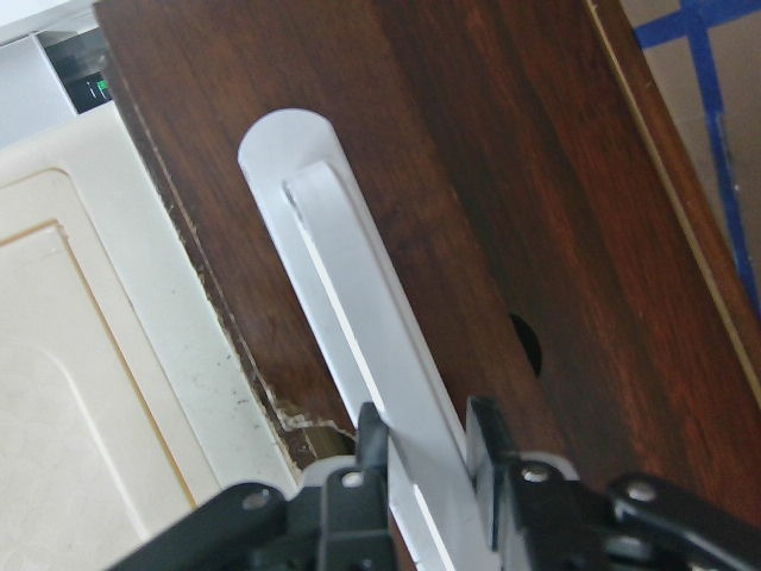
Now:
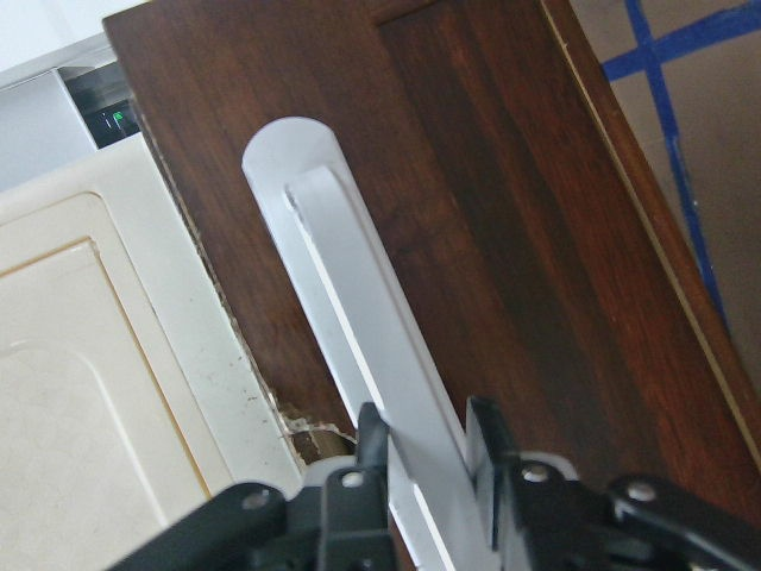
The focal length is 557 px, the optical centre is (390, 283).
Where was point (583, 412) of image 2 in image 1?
[605, 416]
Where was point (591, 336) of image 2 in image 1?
[616, 333]
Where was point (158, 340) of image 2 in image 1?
[136, 337]
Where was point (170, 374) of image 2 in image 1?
[150, 374]
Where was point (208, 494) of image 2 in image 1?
[194, 503]
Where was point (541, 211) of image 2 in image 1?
[564, 194]
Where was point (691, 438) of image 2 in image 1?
[720, 443]
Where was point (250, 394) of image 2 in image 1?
[240, 396]
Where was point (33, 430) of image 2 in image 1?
out of view
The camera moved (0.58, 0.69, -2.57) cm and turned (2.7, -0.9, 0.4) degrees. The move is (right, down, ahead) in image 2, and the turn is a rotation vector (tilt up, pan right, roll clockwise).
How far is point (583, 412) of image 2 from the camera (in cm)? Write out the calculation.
Same point in image 1: (605, 416)
Lens distortion: small
With the camera's turn undone = (605, 416) rotated by (-2.7, 0.9, -0.4) degrees = (619, 443)
Disparity in x = 619 - 583 = 36 px
Pixels from centre = 619 - 390 = 229 px
Depth = (focal length × move right - pixels from centre × move ahead) / disparity = (557 × 0.58 - 229 × (-2.57)) / 36 = (323.06 - (-588.53)) / 36 = 911.59 / 36 = 25.3 cm
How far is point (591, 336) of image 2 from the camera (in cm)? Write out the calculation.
Same point in image 1: (616, 333)
Lens distortion: small
With the camera's turn undone = (616, 333) rotated by (-2.7, 0.9, -0.4) degrees = (628, 358)
Disparity in x = 628 - 591 = 37 px
Pixels from centre = 628 - 390 = 238 px
Depth = (focal length × move right - pixels from centre × move ahead) / disparity = (557 × 0.58 - 238 × (-2.57)) / 37 = (323.06 - (-611.66)) / 37 = 934.72 / 37 = 25.3 cm
